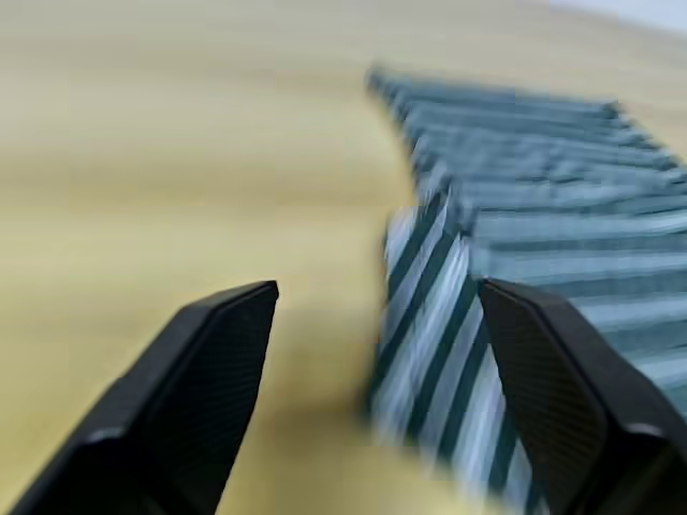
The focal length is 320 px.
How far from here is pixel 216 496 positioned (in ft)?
0.22

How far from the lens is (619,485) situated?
0.163ft

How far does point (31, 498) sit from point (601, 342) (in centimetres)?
9.1

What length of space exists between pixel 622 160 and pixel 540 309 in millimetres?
290

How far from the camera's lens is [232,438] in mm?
72

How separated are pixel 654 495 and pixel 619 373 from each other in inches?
0.69

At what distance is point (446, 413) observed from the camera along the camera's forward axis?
0.430 feet

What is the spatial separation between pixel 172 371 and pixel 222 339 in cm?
1.3

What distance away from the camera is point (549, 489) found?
63mm

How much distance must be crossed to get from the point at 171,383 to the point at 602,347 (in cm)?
7.5

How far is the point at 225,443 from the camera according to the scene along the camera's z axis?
0.07 m

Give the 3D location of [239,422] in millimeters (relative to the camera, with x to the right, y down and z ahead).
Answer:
(-26, 34, 75)

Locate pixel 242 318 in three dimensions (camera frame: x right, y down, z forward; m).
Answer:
(-0.026, 0.010, 0.076)

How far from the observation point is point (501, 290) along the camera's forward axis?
84 mm

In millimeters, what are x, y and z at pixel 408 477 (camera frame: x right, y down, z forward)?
(20, 72, 116)

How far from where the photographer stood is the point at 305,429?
0.389 ft

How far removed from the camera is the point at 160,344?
0.196ft
